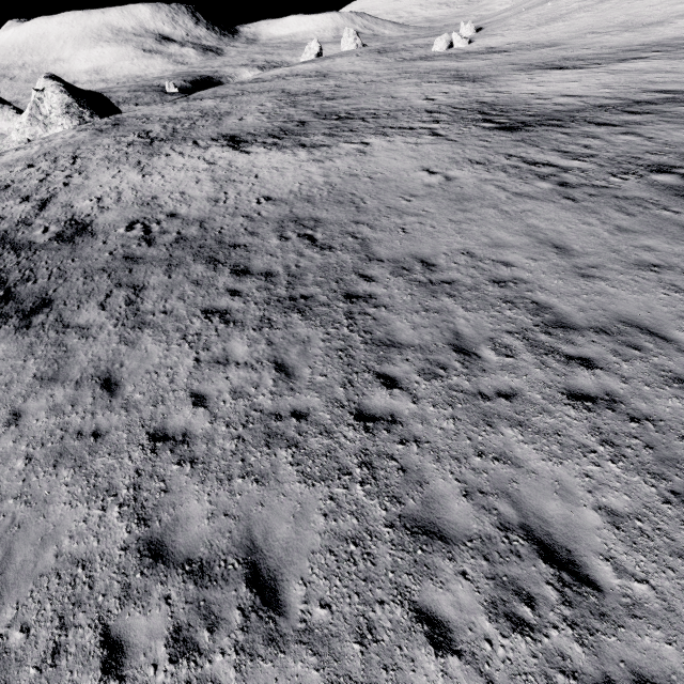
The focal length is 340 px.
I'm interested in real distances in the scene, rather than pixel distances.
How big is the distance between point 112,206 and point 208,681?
66.4 ft

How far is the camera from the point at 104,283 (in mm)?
11680

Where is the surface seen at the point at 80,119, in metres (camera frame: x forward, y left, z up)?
(43.53, 33.26, 28.36)

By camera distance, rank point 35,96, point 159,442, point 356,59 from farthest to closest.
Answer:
point 356,59, point 35,96, point 159,442

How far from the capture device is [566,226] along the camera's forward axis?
11.6 metres

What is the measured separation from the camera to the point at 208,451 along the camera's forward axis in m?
6.45

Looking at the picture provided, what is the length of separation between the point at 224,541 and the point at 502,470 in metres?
4.57

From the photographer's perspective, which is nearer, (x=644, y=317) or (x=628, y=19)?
(x=644, y=317)

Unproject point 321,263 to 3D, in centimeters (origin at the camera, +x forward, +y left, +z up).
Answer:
(1130, 69, 259)

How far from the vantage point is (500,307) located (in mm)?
8758

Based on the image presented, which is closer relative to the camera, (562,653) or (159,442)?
(562,653)

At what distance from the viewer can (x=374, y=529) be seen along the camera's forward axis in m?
5.18

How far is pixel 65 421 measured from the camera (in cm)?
732

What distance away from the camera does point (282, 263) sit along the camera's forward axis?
11539mm

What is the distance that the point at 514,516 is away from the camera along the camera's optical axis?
512 cm

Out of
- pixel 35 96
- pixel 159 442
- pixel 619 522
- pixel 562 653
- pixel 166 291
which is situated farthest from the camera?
pixel 35 96

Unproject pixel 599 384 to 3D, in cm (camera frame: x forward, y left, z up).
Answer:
(673, -506, -83)

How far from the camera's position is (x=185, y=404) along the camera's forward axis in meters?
7.36

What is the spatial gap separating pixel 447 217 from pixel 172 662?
13.7 m

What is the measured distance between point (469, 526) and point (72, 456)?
7331mm

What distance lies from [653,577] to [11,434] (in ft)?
37.4

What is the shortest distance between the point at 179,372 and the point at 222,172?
55.0 ft

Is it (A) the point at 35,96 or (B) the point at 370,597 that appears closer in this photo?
(B) the point at 370,597
